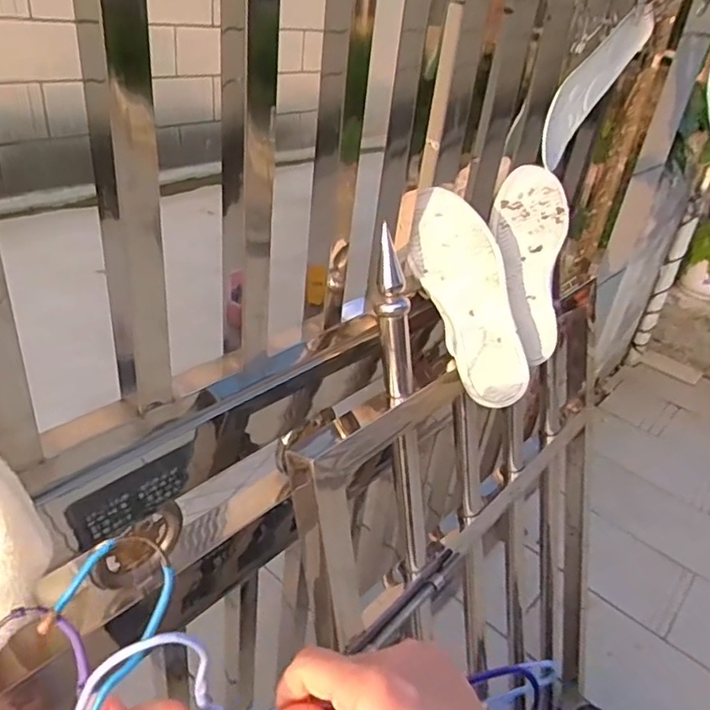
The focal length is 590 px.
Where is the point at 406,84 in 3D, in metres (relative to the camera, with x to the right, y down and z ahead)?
(0.050, -0.262, 0.567)

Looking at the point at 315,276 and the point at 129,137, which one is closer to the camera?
the point at 129,137

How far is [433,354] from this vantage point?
870 millimetres

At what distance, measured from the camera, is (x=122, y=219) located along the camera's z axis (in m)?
0.389

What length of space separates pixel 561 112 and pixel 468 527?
1.979ft

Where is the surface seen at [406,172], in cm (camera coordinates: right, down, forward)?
(5.4, -19.2, 61.6)

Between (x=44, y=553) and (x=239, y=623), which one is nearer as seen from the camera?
(x=44, y=553)

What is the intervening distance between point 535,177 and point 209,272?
0.487 m

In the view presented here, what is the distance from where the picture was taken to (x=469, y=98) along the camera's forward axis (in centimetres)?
64.7

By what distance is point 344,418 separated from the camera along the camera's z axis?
0.745 meters

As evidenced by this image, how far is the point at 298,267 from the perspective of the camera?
60.2 centimetres

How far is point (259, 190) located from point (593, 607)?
1618mm

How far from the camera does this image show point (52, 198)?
1.284ft

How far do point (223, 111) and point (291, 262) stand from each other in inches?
7.42

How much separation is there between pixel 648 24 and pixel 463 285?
17.71 inches

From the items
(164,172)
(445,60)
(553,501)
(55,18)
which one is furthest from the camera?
(553,501)

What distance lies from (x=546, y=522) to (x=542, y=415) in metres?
0.275

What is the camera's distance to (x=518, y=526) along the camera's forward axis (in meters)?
1.041

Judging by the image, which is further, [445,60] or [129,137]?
[445,60]

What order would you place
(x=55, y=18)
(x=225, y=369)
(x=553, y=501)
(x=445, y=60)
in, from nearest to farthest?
(x=55, y=18)
(x=225, y=369)
(x=445, y=60)
(x=553, y=501)

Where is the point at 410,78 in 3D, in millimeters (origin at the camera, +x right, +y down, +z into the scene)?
(53, -266, 562)

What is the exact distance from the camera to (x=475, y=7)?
0.608 metres

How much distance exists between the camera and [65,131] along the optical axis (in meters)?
0.373
